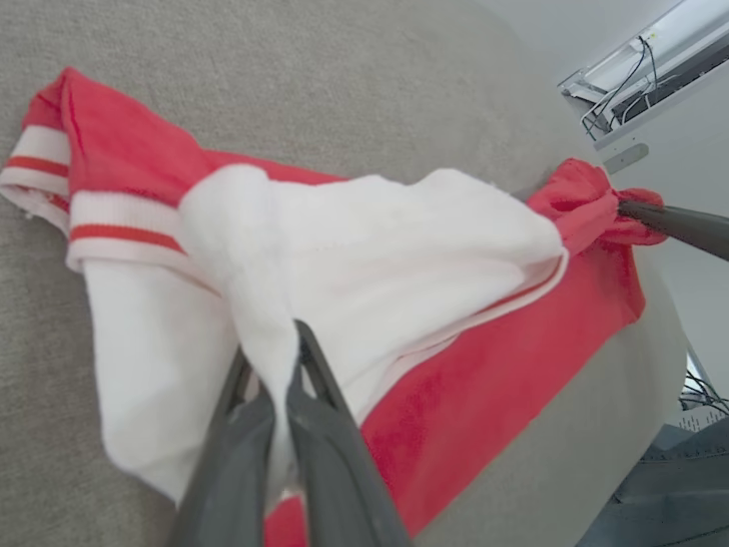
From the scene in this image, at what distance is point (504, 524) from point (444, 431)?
0.208ft

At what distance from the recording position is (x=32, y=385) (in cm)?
11.8

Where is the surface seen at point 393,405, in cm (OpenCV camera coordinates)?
(1.0, 5.1, 19.8)

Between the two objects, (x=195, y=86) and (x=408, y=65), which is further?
(x=408, y=65)

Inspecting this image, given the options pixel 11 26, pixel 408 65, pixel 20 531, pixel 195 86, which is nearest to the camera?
pixel 20 531

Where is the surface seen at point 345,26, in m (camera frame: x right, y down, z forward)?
(-0.011, -0.145, 0.287)

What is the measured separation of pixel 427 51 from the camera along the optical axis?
1.127ft

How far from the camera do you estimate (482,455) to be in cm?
24.2

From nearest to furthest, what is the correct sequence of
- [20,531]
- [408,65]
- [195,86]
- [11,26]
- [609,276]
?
1. [20,531]
2. [11,26]
3. [195,86]
4. [408,65]
5. [609,276]

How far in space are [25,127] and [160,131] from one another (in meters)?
0.041

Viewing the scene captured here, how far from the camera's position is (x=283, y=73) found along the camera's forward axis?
0.230m

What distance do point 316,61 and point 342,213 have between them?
0.487 ft

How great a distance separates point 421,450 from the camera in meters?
0.203

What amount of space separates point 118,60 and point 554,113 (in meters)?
0.409

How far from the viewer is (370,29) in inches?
11.97

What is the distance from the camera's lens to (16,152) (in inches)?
5.09

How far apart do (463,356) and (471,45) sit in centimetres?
27.5

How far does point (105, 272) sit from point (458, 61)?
1.074 feet

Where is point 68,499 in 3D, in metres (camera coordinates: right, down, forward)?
(-0.075, 0.058, 0.117)

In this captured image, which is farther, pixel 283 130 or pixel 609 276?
pixel 609 276

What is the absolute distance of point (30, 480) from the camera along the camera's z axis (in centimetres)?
11.2

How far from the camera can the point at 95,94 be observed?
140 mm

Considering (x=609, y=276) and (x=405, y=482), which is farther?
(x=609, y=276)
